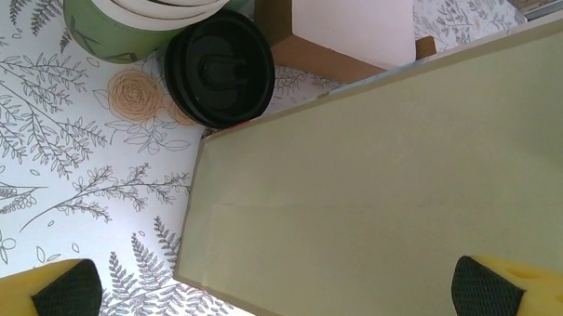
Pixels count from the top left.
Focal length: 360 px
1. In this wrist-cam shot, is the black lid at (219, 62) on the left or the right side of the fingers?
Left.
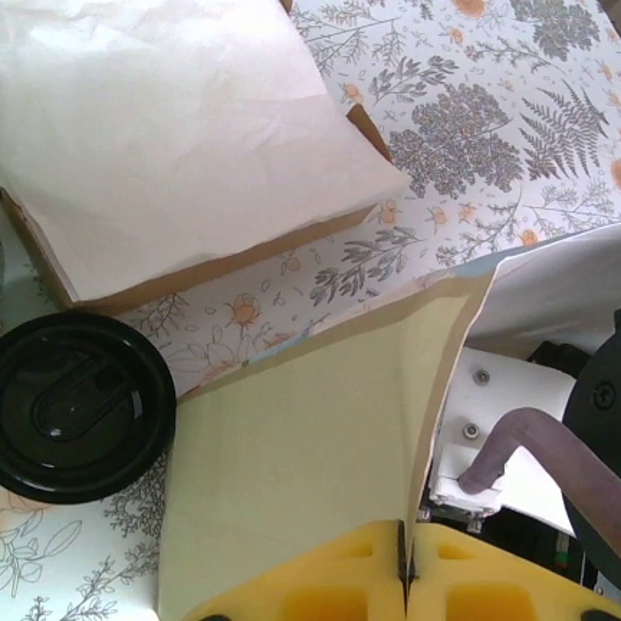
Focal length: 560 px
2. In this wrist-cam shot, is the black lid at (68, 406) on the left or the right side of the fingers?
Left.
